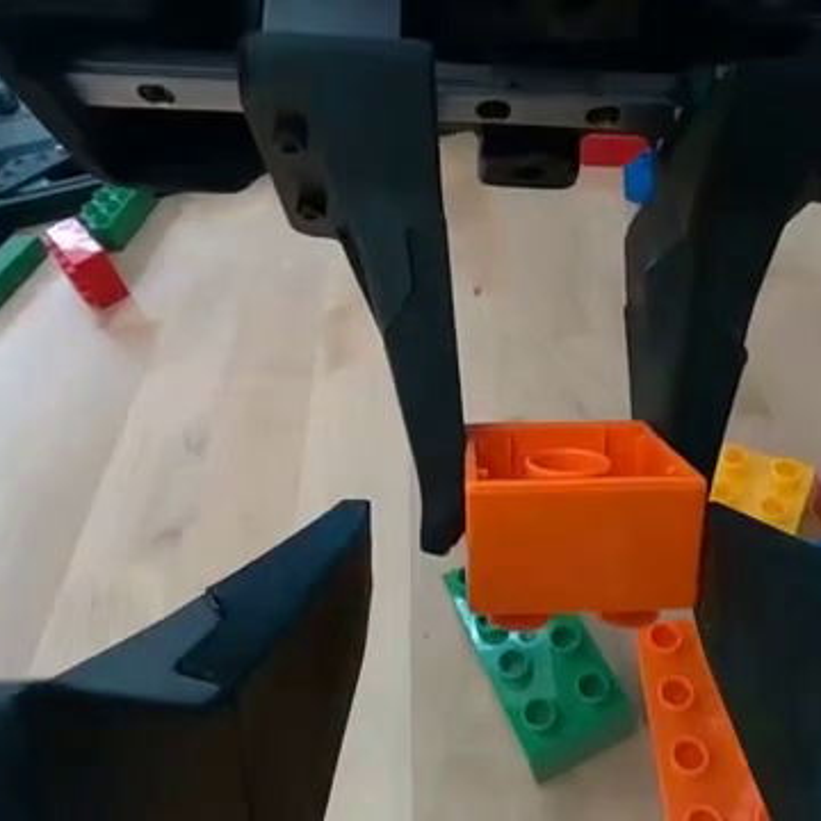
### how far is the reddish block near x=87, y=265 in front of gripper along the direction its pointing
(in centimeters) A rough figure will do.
about 33 cm

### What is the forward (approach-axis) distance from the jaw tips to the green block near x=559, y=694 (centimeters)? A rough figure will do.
about 7 cm

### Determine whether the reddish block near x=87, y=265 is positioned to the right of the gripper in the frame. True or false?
false

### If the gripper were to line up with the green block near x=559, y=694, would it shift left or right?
right

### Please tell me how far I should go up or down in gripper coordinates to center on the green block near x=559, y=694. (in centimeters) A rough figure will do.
down: 8 cm

